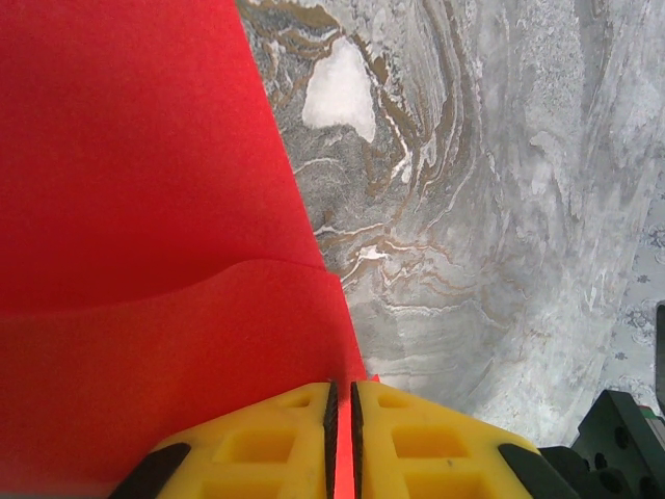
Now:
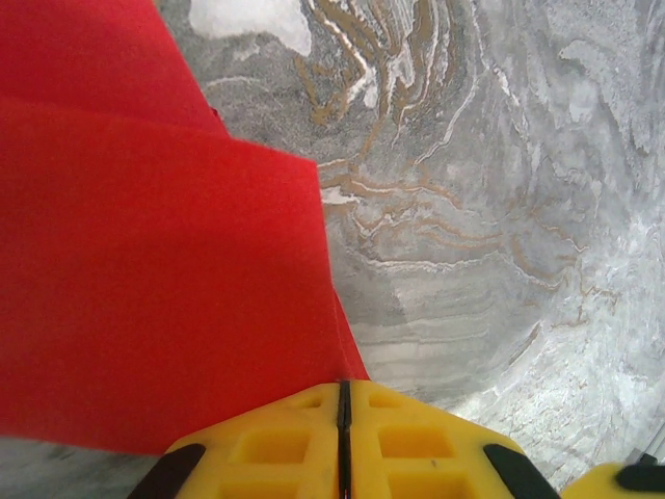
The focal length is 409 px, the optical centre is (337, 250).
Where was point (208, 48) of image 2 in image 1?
[310, 136]
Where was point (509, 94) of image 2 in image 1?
[494, 172]
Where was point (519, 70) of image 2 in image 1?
[502, 153]
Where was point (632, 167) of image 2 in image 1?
[567, 231]
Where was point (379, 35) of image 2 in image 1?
[418, 127]
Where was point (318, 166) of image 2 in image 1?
[364, 229]
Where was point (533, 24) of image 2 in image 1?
[516, 118]
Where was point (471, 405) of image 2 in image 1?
hidden
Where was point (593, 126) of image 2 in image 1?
[545, 197]
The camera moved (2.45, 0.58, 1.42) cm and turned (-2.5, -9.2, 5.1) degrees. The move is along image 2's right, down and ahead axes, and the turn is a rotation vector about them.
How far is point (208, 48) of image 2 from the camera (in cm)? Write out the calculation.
Same point in image 1: (310, 136)
Lens distortion: small
With the camera's turn undone = (310, 136) rotated by (2.5, 9.2, -5.1) degrees = (365, 116)
Shift in x = 365 - 208 = 157 px
Pixels from centre = 365 - 337 = 28 px
Depth = (focal length * move right - pixels from centre * move ahead) / shift = (409 * 2.45 - 28 * 1.42) / 157 = (1002.05 - 39.76) / 157 = 962.29 / 157 = 6.1 cm
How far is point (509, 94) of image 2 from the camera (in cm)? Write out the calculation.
Same point in image 1: (494, 172)
Lens distortion: small
With the camera's turn undone = (494, 172) rotated by (2.5, 9.2, -5.1) degrees = (568, 128)
Shift in x = 568 - 509 = 59 px
Pixels from centre = 568 - 337 = 231 px
Depth = (focal length * move right - pixels from centre * move ahead) / shift = (409 * 2.45 - 231 * 1.42) / 59 = (1002.05 - 328.02) / 59 = 674.03 / 59 = 11.4 cm
